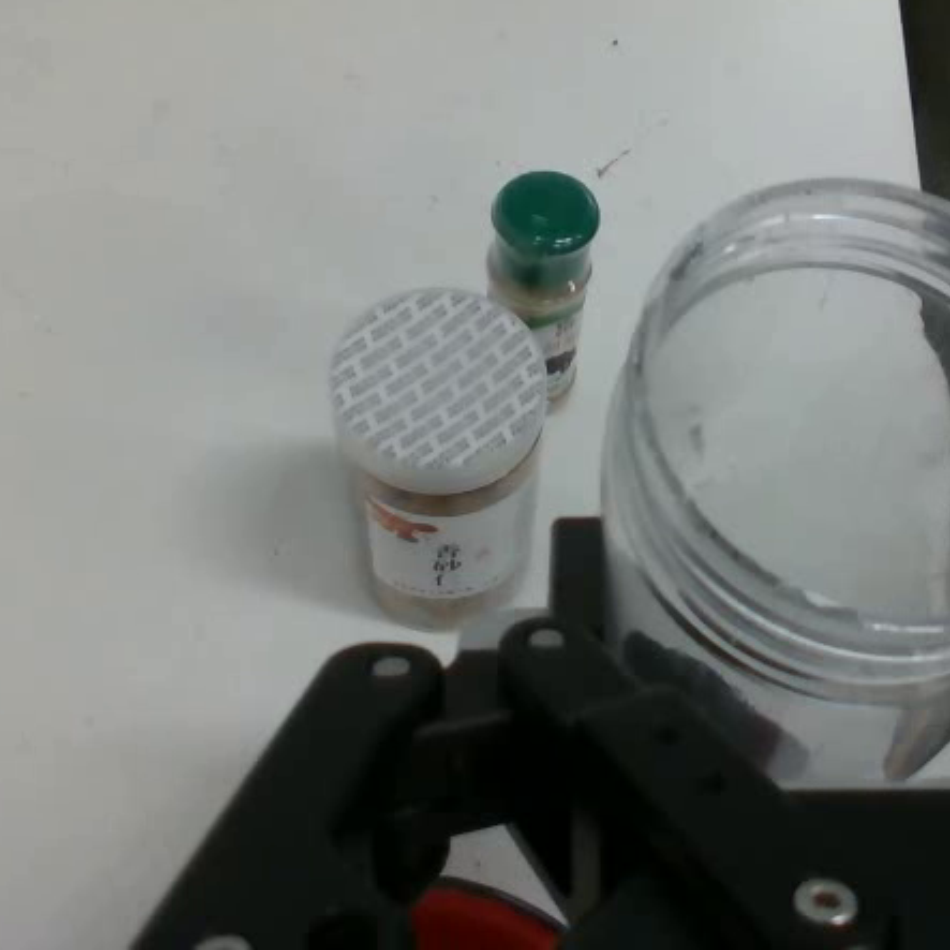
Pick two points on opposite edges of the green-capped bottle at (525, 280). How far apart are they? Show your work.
Physical size: about 3.5 cm
Opposite edges: (487, 275), (587, 290)
Size in the image = sqrt((587 - 487)^2 + (290 - 275)^2) = 101 px
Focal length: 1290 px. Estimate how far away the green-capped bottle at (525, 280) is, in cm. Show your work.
Depth = focal length * physical size / size in the image = 1290 * 3.5 / 101 = 44.7 cm
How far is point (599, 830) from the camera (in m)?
0.118
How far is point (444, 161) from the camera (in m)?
0.580
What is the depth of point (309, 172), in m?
0.569
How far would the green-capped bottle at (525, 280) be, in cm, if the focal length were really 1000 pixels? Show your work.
Depth = focal length * physical size / size in the image = 1000 * 3.5 / 101 = 34.7 cm
